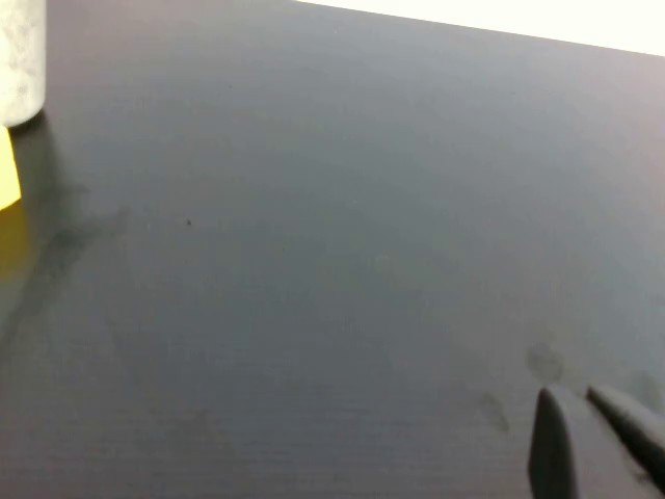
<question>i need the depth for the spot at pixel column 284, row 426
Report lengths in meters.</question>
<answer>It's 0.216 m away.</answer>
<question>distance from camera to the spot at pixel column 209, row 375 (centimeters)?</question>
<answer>22.8 cm.</answer>
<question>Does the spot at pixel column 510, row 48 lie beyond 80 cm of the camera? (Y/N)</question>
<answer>N.</answer>
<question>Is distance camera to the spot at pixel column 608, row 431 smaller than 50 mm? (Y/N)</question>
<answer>N.</answer>
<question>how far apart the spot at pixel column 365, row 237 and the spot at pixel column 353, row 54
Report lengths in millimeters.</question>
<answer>Roughly 226 mm.</answer>
